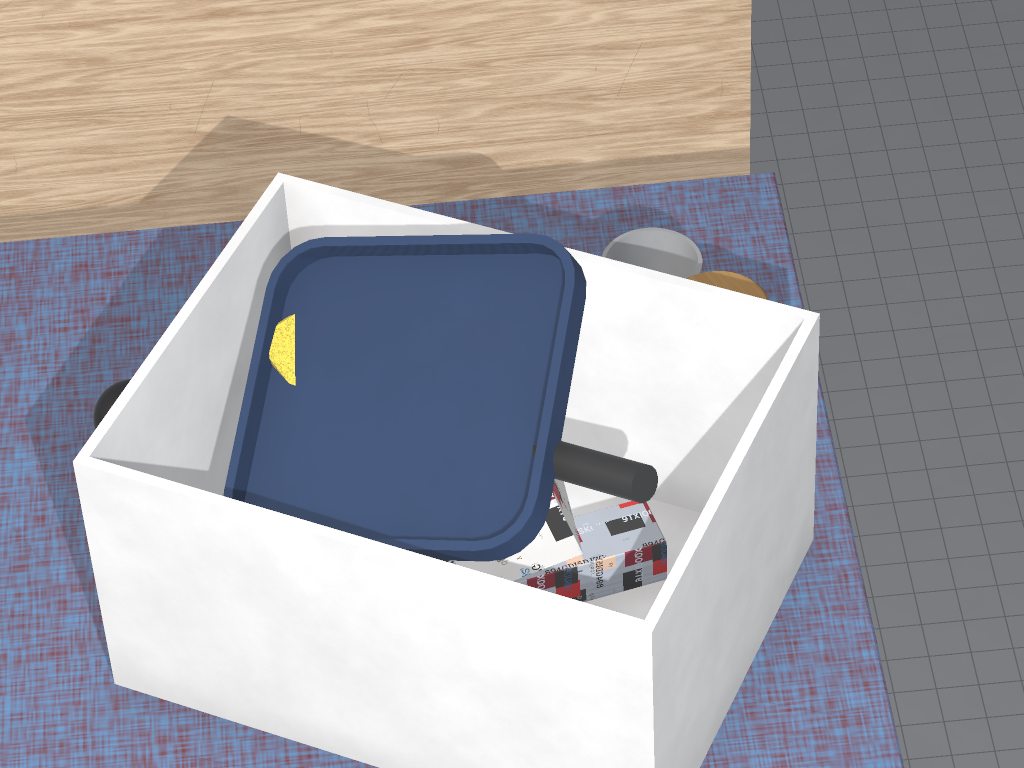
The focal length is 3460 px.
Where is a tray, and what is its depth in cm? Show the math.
Position in the image: (414, 390)
Edges: (378, 541), (439, 235)
Span in pixels = √((439 - 378)² + (541 - 235)²) = 312 px
Actual span ≈ 21.1 cm
Distance = focal length · actual span / span in pixels = 3460 · 21.1 / 312 = 234.0 cm
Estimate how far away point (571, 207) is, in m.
2.707
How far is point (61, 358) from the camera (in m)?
2.610
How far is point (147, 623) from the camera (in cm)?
231.3
